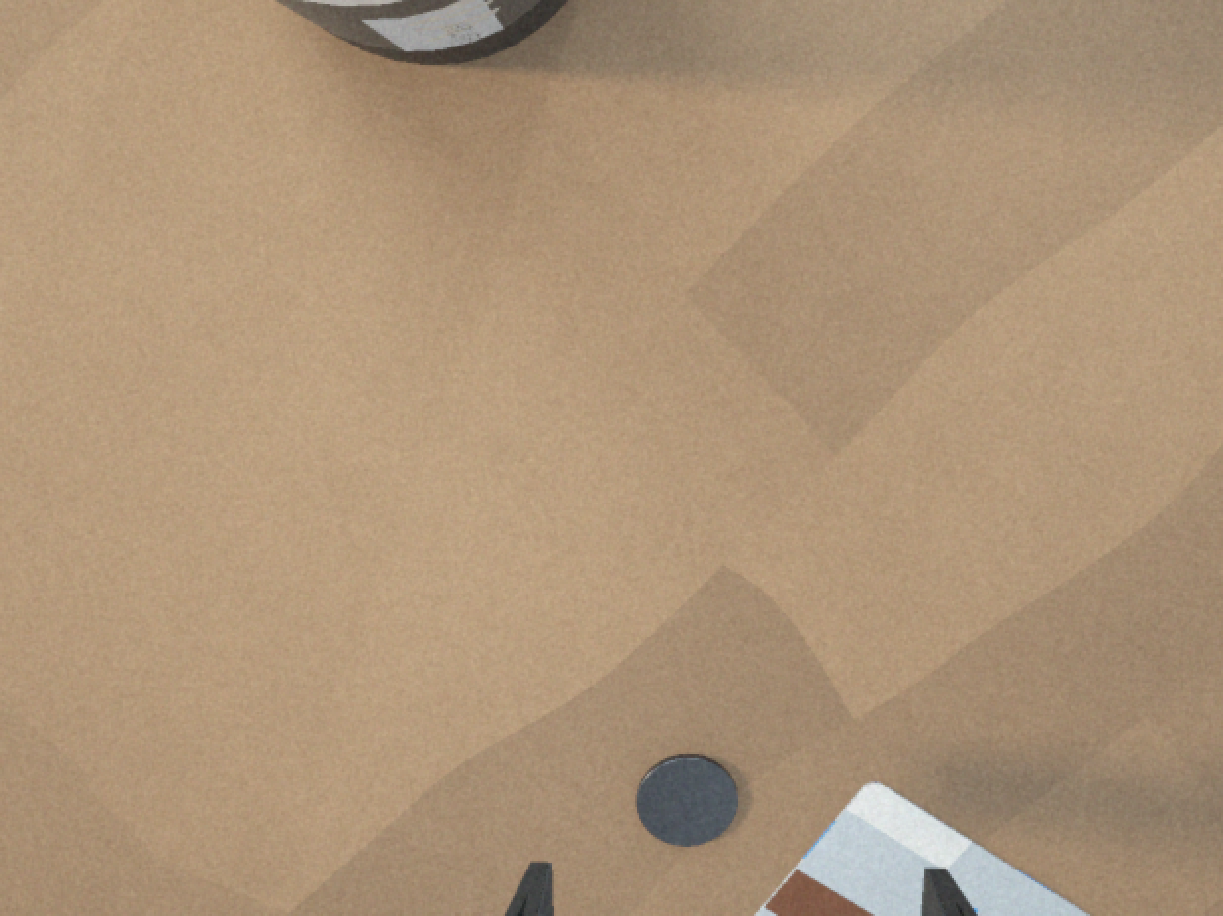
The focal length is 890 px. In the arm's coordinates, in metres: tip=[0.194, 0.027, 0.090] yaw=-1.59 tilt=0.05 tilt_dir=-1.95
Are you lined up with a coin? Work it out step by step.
Coin: pixel (687, 800)
Going straight down, the gripper lands at: (715, 745)
Gap right in the picture ≈ -0.006 m
Gap up in the picture ≈ -0.012 m
Picture right, in the arm's axes = (cos(yaw), sin(yaw)) = (cos(-1.59), sin(-1.59)) = (-0.019, -1.000)
Picture up, in the arm's axes = (-sin(yaw), cos(yaw)) = (1.000, -0.019)
Move = gap right × picture right + gap up × picture up = -0.006 × (-0.019, -1.000) + (-0.012) × (1.000, -0.019) = (-0.012, 0.006) m
New position = tip + move = (0.194, 0.027) + (-0.012, 0.006) = (0.182, 0.033) m
Length of the move = √((-0.012)² + 0.006²) = 0.013 m
Lined up (within 0.02 m)? 0.013 < 0.02, so yes
